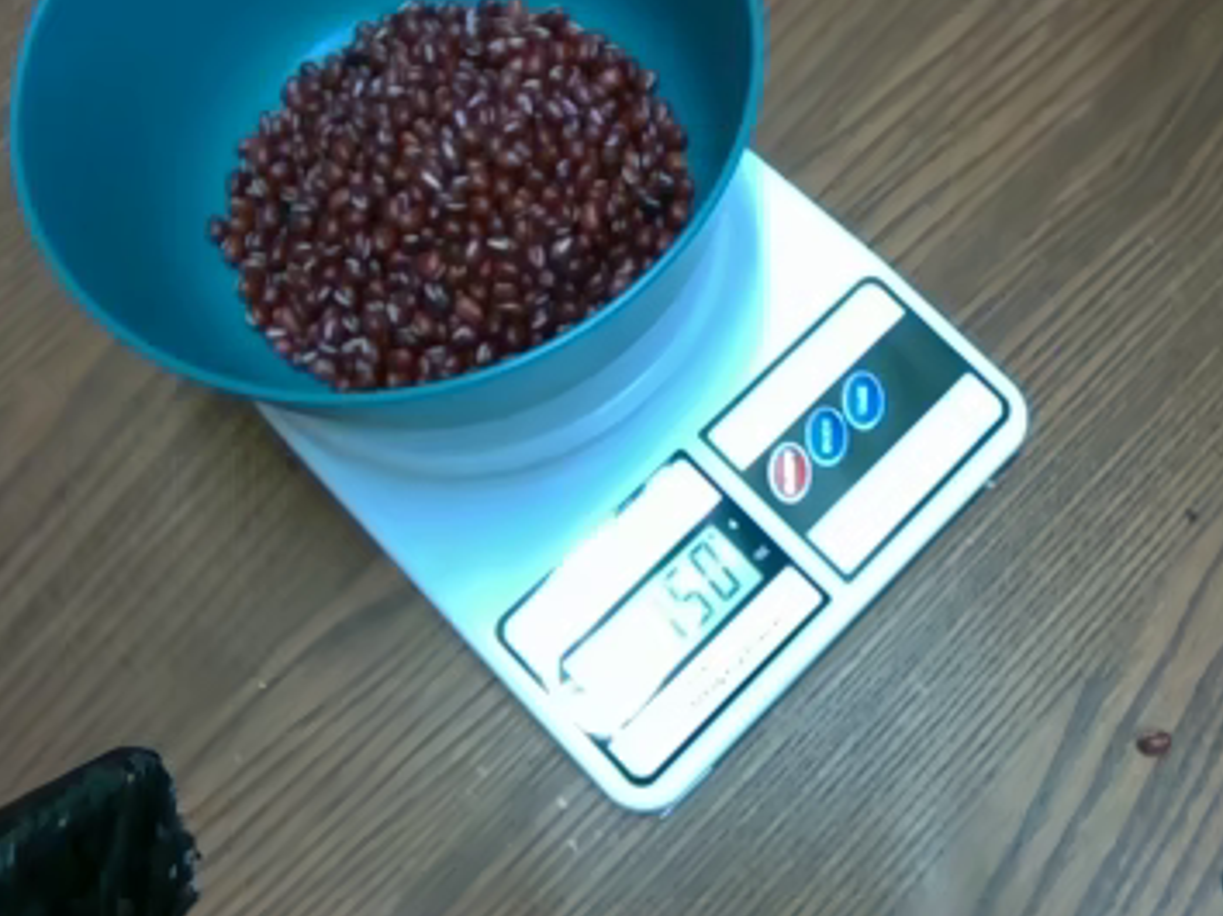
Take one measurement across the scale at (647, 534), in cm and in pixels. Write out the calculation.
Real size ≈ 15.0 cm
Edges: (452, 621), (864, 247)
Size in the image = √((864 - 452)² + (621 - 247)²) = 556 px
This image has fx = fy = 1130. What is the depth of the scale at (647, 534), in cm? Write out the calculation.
Distance = focal length · real size / size in the image = 1130 · 15.0 / 556 = 30.5 cm
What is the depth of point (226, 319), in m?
0.284
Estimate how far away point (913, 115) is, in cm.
35.9
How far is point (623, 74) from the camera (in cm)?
30.6
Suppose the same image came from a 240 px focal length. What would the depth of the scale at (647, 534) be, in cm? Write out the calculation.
Distance = focal length · real size / size in the image = 240 · 15.0 / 556 = 6.5 cm
